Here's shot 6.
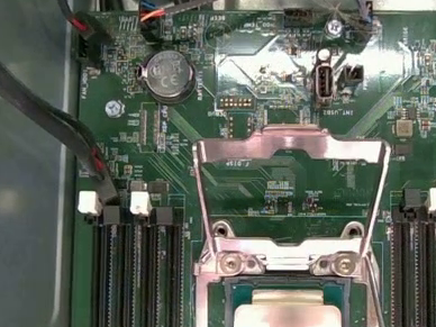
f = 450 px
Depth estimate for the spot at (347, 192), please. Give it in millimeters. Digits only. 182
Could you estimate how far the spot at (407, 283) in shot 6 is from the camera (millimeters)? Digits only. 173
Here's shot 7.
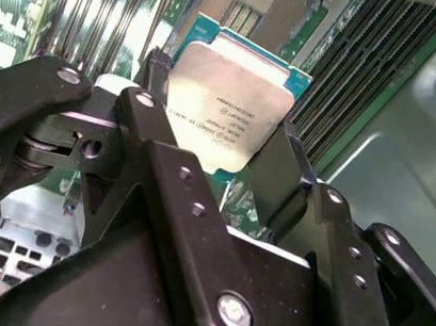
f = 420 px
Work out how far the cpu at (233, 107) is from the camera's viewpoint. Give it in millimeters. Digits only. 145
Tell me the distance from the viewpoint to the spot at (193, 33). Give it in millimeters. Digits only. 138
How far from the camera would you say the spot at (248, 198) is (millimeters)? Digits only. 263
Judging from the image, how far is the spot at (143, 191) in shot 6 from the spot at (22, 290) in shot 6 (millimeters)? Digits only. 54
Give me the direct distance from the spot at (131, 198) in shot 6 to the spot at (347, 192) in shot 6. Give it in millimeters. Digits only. 87
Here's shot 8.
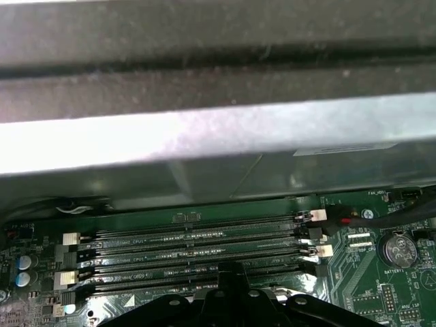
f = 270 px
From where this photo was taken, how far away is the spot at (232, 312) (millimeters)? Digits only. 91
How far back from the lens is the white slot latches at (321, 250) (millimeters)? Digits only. 156
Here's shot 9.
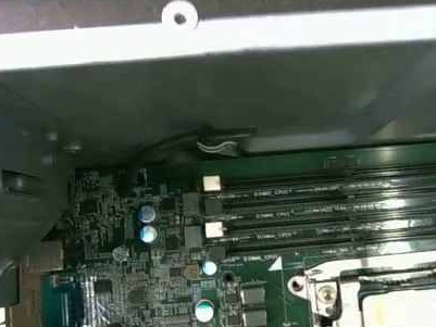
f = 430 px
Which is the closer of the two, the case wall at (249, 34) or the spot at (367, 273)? case wall at (249, 34)
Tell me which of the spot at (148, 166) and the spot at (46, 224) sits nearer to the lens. spot at (46, 224)
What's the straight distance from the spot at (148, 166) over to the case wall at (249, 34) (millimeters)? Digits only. 155
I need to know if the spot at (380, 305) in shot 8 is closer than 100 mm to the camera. nope
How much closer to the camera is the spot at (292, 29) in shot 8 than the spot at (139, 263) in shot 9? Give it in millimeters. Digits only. 173
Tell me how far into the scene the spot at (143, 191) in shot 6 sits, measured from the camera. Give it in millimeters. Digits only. 175
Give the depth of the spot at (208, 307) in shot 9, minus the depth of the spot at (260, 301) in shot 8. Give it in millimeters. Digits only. 89
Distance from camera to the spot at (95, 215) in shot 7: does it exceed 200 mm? nope
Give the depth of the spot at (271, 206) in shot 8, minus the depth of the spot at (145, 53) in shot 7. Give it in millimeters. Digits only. -28
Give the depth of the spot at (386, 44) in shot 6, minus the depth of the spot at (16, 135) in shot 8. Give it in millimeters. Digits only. 159
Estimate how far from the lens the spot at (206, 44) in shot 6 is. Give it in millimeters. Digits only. 196
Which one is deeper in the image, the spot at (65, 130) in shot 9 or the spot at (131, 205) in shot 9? spot at (131, 205) in shot 9
